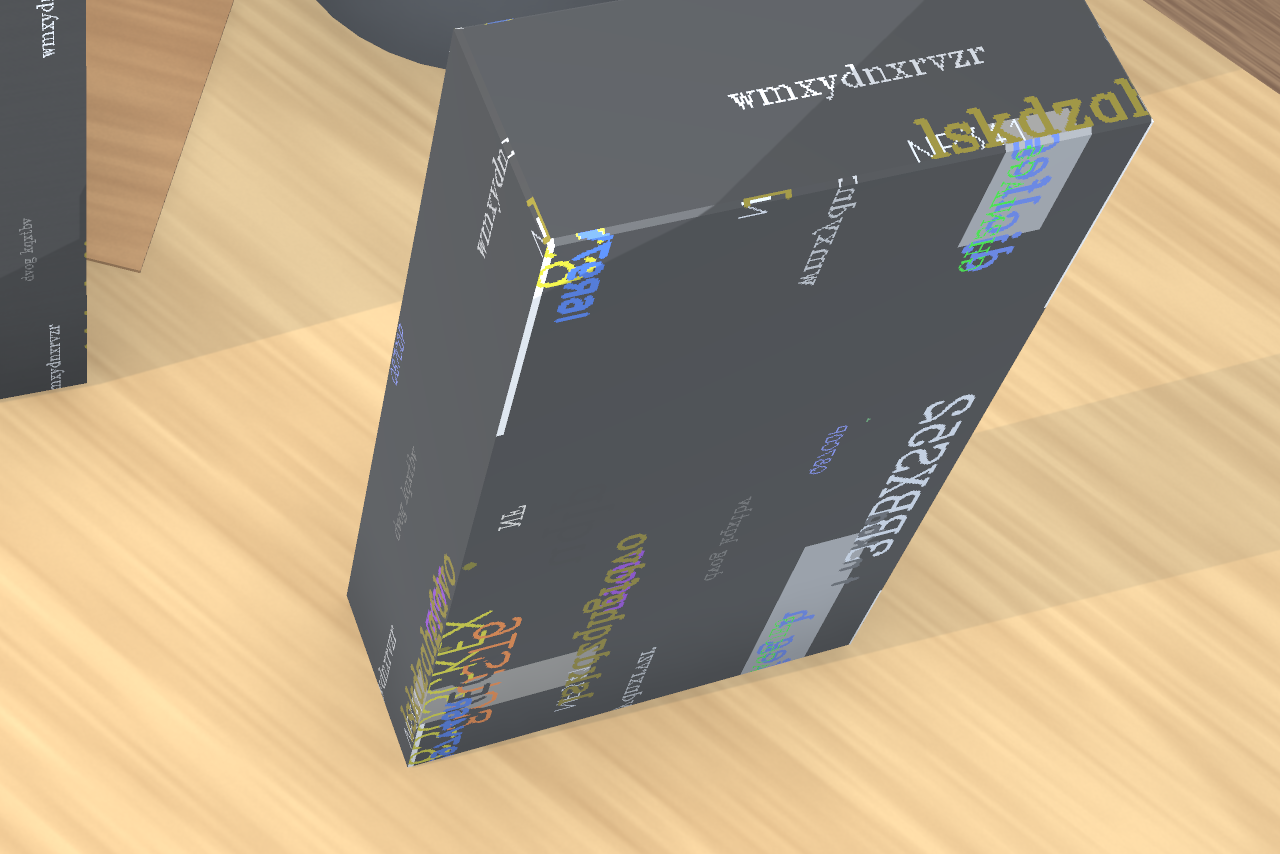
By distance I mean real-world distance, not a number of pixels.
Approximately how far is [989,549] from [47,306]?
199 millimetres

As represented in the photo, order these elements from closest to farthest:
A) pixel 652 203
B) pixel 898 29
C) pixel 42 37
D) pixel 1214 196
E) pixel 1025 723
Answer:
pixel 652 203, pixel 898 29, pixel 42 37, pixel 1025 723, pixel 1214 196

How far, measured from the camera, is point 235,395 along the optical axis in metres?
0.509

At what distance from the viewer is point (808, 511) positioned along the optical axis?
0.438 meters

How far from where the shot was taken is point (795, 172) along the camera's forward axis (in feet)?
1.123

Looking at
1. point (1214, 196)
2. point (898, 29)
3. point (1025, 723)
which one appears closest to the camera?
point (898, 29)

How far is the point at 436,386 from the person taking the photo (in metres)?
0.394

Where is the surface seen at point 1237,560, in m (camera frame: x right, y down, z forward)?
(0.128, 0.029, 0.534)

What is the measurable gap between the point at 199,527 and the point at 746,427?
0.141m

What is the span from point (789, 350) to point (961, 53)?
53 millimetres

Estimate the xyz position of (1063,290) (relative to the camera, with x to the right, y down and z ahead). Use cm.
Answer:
(9.6, -3.1, 56.3)

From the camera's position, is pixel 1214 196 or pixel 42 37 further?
pixel 1214 196

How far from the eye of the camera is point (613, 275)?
0.342 meters

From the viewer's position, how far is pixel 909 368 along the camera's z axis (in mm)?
402

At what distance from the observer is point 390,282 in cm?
53.0

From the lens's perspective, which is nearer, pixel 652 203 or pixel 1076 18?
pixel 652 203

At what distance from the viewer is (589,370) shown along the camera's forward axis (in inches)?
14.28

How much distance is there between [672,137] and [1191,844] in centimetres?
22.4

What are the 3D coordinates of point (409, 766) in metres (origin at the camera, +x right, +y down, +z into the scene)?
(-0.044, 0.064, 0.473)

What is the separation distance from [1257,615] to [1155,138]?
0.126 meters

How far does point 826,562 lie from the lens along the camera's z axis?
462 mm

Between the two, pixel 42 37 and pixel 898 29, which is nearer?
pixel 898 29

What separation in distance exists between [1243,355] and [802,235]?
24.0 cm
